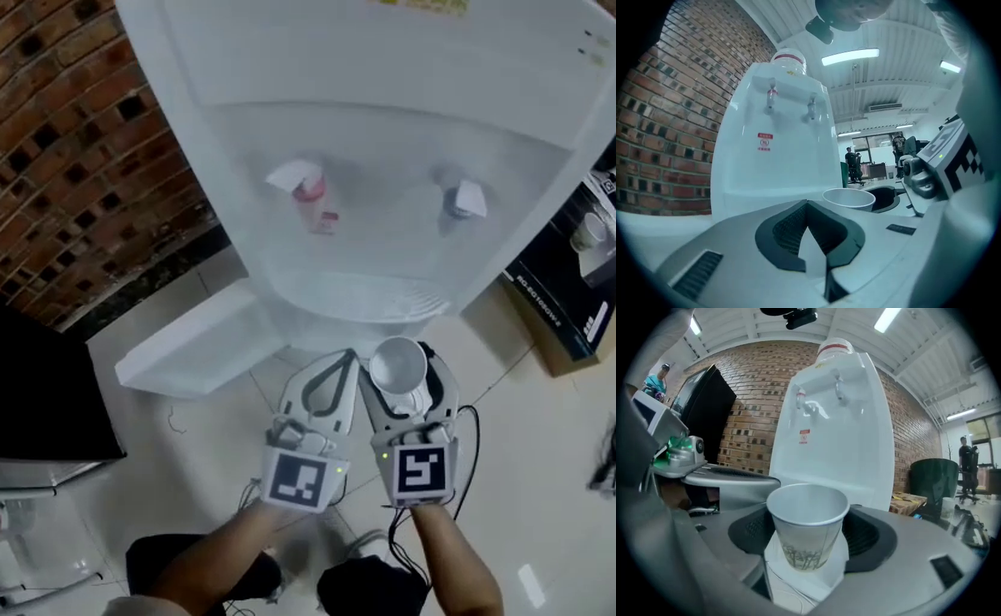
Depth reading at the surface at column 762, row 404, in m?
The surface at column 762, row 404 has a depth from the camera of 0.646 m.
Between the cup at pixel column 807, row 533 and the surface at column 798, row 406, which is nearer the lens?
Between the surface at column 798, row 406 and the cup at pixel column 807, row 533, the lens is nearest to the cup at pixel column 807, row 533.
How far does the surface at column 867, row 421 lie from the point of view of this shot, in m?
The photo places the surface at column 867, row 421 at a depth of 0.150 m.
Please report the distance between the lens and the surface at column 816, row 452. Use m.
The depth at the surface at column 816, row 452 is 0.211 m.
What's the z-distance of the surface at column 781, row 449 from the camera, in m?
The depth of the surface at column 781, row 449 is 0.251 m.
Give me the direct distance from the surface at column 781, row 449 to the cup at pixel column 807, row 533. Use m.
The distance from the surface at column 781, row 449 to the cup at pixel column 807, row 533 is 0.229 m.
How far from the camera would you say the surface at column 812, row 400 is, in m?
The range from the camera to the surface at column 812, row 400 is 0.242 m.
